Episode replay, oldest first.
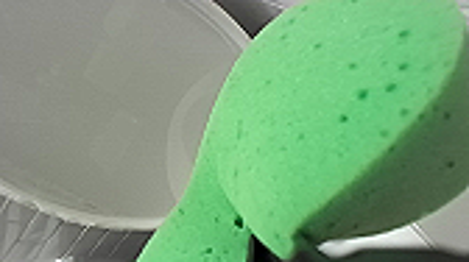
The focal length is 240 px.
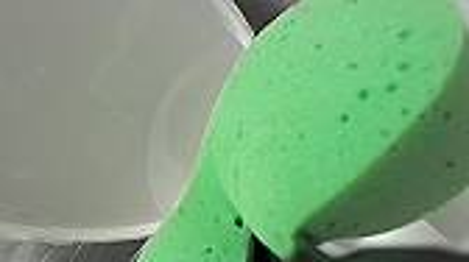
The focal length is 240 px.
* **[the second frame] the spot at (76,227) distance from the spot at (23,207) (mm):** 58
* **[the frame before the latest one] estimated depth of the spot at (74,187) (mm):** 334
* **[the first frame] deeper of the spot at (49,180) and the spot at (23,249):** spot at (23,249)
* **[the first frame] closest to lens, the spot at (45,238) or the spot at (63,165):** spot at (63,165)
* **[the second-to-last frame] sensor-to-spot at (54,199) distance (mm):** 322
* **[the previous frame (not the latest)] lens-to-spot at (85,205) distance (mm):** 344
